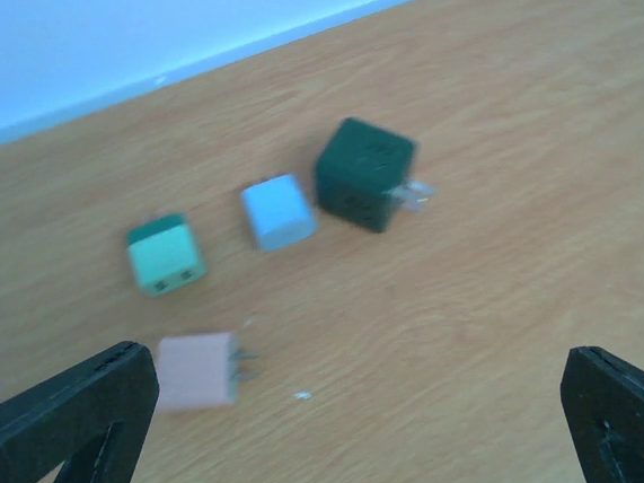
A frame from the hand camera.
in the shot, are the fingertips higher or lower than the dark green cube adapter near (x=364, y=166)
lower
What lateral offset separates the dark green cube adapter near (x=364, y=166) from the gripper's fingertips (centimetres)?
right 0.1 cm
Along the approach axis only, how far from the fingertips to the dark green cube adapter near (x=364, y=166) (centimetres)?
20.9 cm
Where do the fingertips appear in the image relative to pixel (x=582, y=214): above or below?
below
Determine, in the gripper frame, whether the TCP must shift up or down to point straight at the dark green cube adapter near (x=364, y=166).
down
